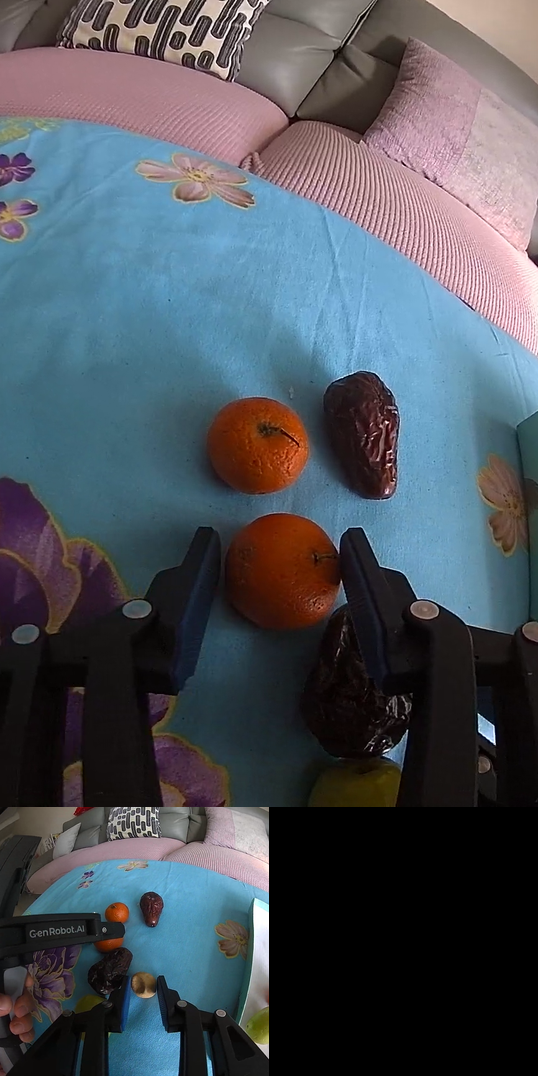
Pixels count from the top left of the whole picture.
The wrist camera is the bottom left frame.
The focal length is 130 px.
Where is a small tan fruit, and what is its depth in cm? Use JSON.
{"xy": [143, 985], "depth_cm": 11.4}
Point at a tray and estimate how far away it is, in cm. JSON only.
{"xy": [247, 970], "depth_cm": 10.3}
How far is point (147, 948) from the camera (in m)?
0.156
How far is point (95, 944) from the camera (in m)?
0.149
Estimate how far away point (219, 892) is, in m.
0.203
